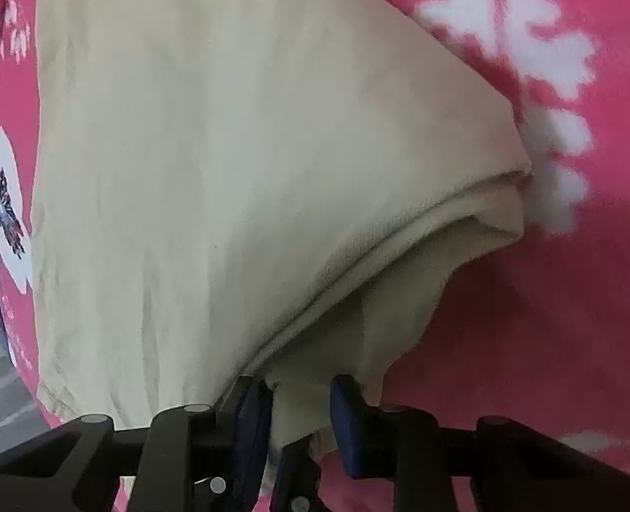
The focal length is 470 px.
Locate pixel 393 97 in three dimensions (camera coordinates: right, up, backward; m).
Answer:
(0.017, 0.034, -0.095)

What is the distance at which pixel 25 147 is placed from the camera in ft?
1.049

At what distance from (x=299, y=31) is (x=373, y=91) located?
2.8 cm

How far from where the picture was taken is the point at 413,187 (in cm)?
9.4

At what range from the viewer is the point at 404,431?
89mm

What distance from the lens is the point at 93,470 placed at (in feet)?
0.228

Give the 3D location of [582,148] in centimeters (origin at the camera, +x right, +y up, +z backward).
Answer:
(6.6, 2.8, -10.0)

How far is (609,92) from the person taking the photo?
90mm

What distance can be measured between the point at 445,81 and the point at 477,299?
2.62 inches

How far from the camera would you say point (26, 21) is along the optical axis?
251mm

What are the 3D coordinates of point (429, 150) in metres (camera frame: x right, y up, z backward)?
(0.024, 0.022, -0.093)

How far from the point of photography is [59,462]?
0.073 m

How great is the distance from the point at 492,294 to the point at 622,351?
43mm

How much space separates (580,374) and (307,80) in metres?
0.112

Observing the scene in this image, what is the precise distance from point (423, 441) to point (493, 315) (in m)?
0.060

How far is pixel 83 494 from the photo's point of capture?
62mm

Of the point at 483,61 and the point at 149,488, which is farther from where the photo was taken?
the point at 483,61

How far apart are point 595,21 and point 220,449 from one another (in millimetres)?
128

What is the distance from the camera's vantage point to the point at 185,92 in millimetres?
157

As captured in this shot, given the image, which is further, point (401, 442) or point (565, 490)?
point (401, 442)

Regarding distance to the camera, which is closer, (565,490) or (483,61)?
(565,490)
